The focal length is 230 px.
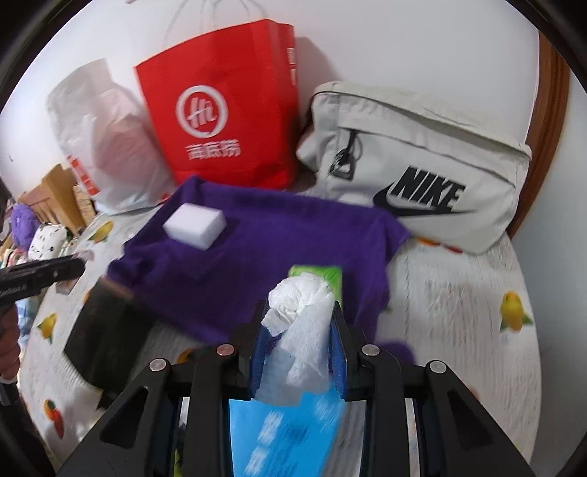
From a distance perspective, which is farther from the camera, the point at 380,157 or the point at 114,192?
the point at 114,192

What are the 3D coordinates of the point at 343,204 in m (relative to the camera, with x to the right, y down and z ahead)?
(0.058, -0.057, 0.282)

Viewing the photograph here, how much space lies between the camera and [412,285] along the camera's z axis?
0.789 feet

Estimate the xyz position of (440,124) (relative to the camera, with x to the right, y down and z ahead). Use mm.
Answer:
(170, -150, 200)

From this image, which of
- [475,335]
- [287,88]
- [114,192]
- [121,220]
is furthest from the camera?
[121,220]

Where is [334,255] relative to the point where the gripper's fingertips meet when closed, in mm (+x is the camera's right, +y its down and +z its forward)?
(43, -30, 141)

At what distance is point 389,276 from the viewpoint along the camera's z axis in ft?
0.820

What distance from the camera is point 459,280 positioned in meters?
0.237

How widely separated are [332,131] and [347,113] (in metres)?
0.034

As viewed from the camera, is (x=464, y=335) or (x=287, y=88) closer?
(x=464, y=335)

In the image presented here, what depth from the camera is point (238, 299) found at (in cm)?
24.0

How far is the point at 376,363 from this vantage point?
68mm

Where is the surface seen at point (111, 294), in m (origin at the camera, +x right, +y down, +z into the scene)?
(-0.204, 0.048, 0.181)

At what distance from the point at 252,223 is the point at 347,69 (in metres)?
0.296

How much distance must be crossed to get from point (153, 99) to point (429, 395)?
43.1cm

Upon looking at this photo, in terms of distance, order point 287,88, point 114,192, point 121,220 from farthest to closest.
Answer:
point 121,220
point 114,192
point 287,88

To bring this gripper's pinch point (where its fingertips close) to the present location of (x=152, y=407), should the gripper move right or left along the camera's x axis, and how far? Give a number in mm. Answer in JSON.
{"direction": "left", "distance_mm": 43}

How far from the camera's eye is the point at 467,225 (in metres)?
0.235

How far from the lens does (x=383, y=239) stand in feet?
0.801

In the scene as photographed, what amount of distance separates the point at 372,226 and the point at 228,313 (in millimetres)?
193

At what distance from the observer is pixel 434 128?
20.4cm

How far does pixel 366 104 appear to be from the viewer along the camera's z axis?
0.710ft

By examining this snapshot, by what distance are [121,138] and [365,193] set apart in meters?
0.413

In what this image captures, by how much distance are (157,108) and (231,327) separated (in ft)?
1.116

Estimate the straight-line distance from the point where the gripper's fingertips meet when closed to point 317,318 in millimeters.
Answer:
26

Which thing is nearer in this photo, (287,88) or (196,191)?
(287,88)

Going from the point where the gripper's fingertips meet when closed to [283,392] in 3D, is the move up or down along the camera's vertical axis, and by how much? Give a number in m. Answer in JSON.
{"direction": "down", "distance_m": 0.030}
